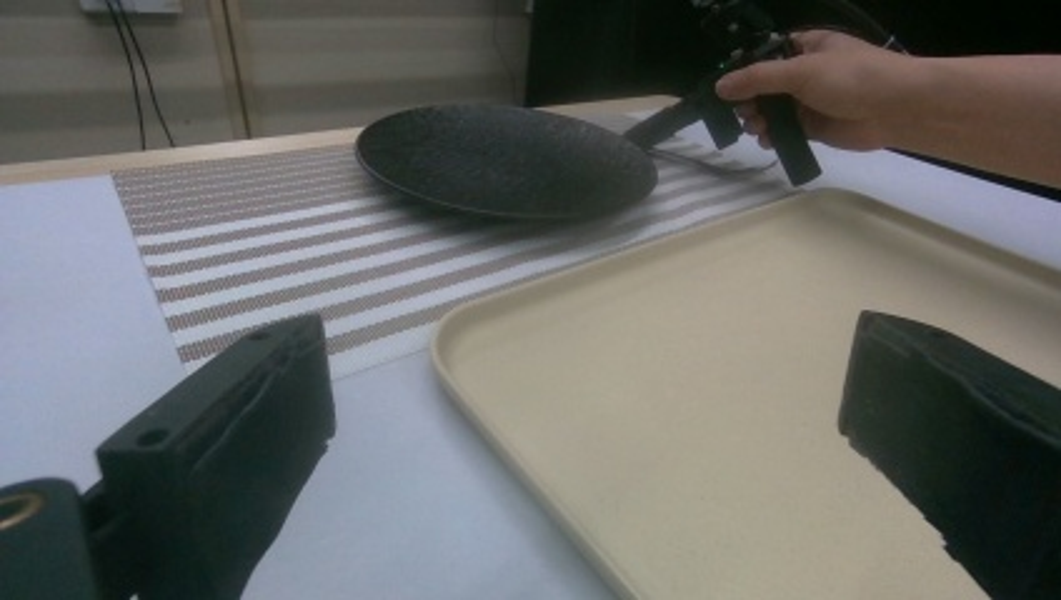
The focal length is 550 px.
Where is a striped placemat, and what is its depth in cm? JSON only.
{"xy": [279, 238], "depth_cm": 29.8}
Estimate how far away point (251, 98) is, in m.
1.360
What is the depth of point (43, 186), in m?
0.316
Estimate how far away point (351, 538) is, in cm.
16.4
